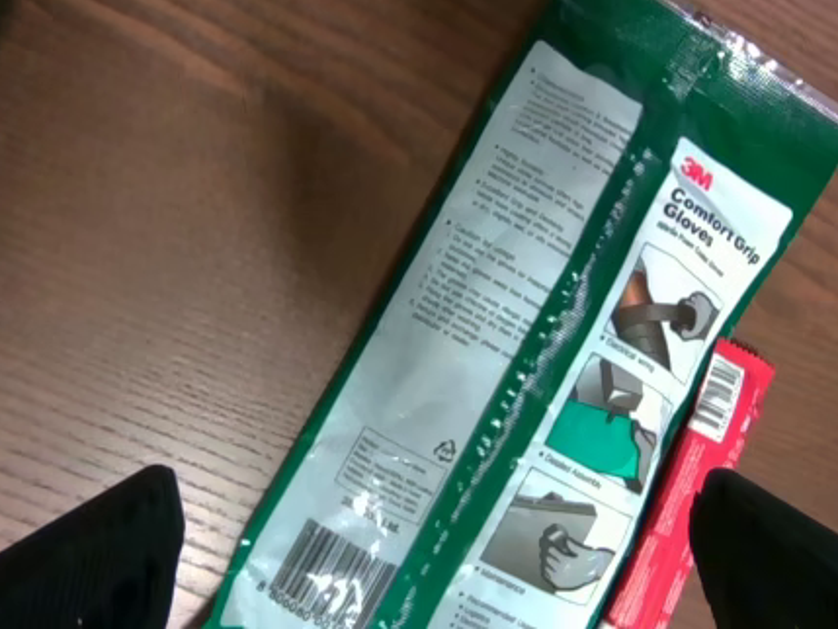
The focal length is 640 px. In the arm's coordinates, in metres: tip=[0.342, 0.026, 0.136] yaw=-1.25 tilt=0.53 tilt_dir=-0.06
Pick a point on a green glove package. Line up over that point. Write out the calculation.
Green glove package: at (651, 151)
Going straight down, the gripper lands at: (350, 383)
Error right in the image ≈ 0.114 m
Error up in the image ≈ 0.087 m
Image right, in the arm's axes = (cos(yaw), sin(yaw)) = (cos(-1.25), sin(-1.25)) = (0.315, -0.949)
Image up, in the arm's axes = (-sin(yaw), cos(yaw)) = (0.949, 0.315)
Move = error right × image right + error up × image up = 0.114 × (0.315, -0.949) + 0.087 × (0.949, 0.315) = (0.118, -0.081) m
Goal = tip + move = (0.342, 0.026) + (0.118, -0.081) = (0.460, -0.055) m
Length of the move = √(0.118² + (-0.081)²) = 0.143 m
Lined up already (within 0.02 m)? 0.143 ≥ 0.02, so no
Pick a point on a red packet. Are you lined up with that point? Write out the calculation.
Red packet: at (737, 376)
Going straight down, the gripper lands at: (350, 383)
Error right in the image ≈ 0.159 m
Error up in the image ≈ -0.001 m
Image right, in the arm's axes = (cos(yaw), sin(yaw)) = (cos(-1.25), sin(-1.25)) = (0.315, -0.949)
Image up, in the arm's axes = (-sin(yaw), cos(yaw)) = (0.949, 0.315)
Move = error right × image right + error up × image up = 0.159 × (0.315, -0.949) + (-0.001) × (0.949, 0.315) = (0.049, -0.151) m
Goal = tip + move = (0.342, 0.026) + (0.049, -0.151) = (0.391, -0.125) m
Length of the move = √(0.049² + (-0.151)²) = 0.159 m
Lined up (within 0.02 m)? 0.159 ≥ 0.02, so no
